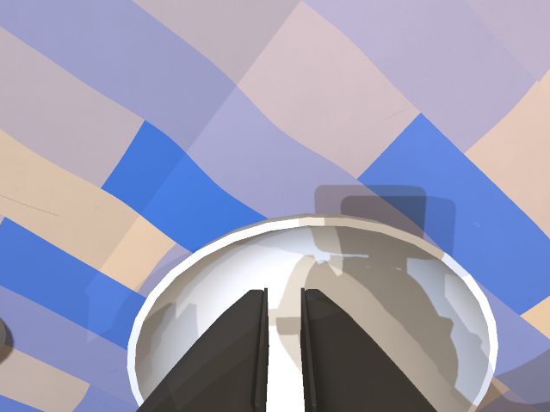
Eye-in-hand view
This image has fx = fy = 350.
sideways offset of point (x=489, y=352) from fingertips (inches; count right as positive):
+3
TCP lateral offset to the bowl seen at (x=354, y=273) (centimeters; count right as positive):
+3
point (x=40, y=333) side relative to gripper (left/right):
left
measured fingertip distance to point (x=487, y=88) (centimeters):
12
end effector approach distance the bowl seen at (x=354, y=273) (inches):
3
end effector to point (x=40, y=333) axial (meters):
0.08
